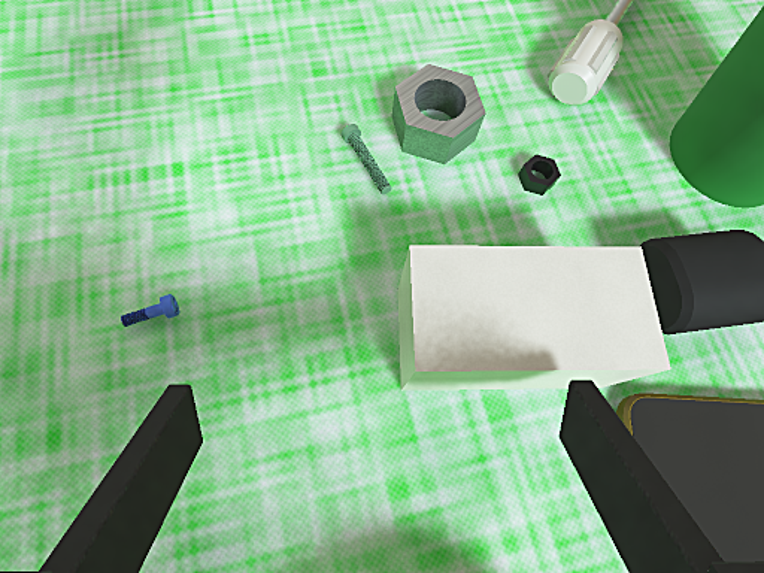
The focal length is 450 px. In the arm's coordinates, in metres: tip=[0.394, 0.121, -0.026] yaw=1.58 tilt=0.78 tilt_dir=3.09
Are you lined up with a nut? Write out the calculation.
Nut: pixel (543, 169)
Going straight down, the gripper lands at: (374, 421)
Error right in the picture ≈ 0.084 m
Error up in the picture ≈ 0.118 m
Picture right, in the arm's axes = (cos(yaw), sin(yaw)) = (cos(1.58), sin(1.58)) = (-0.009, 1.000)
Picture up, in the arm's axes = (-sin(yaw), cos(yaw)) = (-1.000, -0.009)
Move = error right × picture right + error up × picture up = 0.084 × (-0.009, 1.000) + 0.118 × (-1.000, -0.009) = (-0.119, 0.083) m
Goal = tip + move = (0.394, 0.121) + (-0.119, 0.083) = (0.275, 0.204) m
Distance to move = √((-0.119)² + 0.083²) = 0.145 m
Lined up (within 0.02 m)? 0.145 ≥ 0.02, so no
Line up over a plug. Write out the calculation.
Plug: pixel (706, 279)
Going straight down, the gripper lands at: (374, 421)
Error right in the picture ≈ 0.126 m
Error up in the picture ≈ 0.049 m
Picture right, in the arm's axes = (cos(yaw), sin(yaw)) = (cos(1.58), sin(1.58)) = (-0.009, 1.000)
Picture up, in the arm's axes = (-sin(yaw), cos(yaw)) = (-1.000, -0.009)
Move = error right × picture right + error up × picture up = 0.126 × (-0.009, 1.000) + 0.049 × (-1.000, -0.009) = (-0.050, 0.126) m
Goal = tip + move = (0.394, 0.121) + (-0.050, 0.126) = (0.344, 0.247) m
Distance to move = √((-0.050)² + 0.126²) = 0.136 m
Lined up already (within 0.02 m)? 0.136 ≥ 0.02, so no
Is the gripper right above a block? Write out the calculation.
Block: pixel (525, 317)
Going straight down, the gripper lands at: (374, 421)
Error right in the picture ≈ 0.048 m
Error up in the picture ≈ 0.030 m
Picture right, in the arm's axes = (cos(yaw), sin(yaw)) = (cos(1.58), sin(1.58)) = (-0.009, 1.000)
Picture up, in the arm's axes = (-sin(yaw), cos(yaw)) = (-1.000, -0.009)
Move = error right × picture right + error up × picture up = 0.048 × (-0.009, 1.000) + 0.030 × (-1.000, -0.009) = (-0.030, 0.048) m
Goal = tip + move = (0.394, 0.121) + (-0.030, 0.048) = (0.364, 0.169) m
Distance to move = √((-0.030)² + 0.048²) = 0.057 m
Lined up (within 0.02 m)? 0.057 ≥ 0.02, so no
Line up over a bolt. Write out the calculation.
Bolt: pixel (152, 311)
Going straight down, the gripper lands at: (374, 421)
Error right in the picture ≈ -0.090 m
Error up in the picture ≈ 0.043 m
Picture right, in the arm's axes = (cos(yaw), sin(yaw)) = (cos(1.58), sin(1.58)) = (-0.009, 1.000)
Picture up, in the arm's axes = (-sin(yaw), cos(yaw)) = (-1.000, -0.009)
Move = error right × picture right + error up × picture up = -0.090 × (-0.009, 1.000) + 0.043 × (-1.000, -0.009) = (-0.042, -0.090) m
Goal = tip + move = (0.394, 0.121) + (-0.042, -0.090) = (0.352, 0.031) m
Distance to move = √((-0.042)² + (-0.090)²) = 0.099 m
Lined up already (within 0.02 m)? 0.099 ≥ 0.02, so no
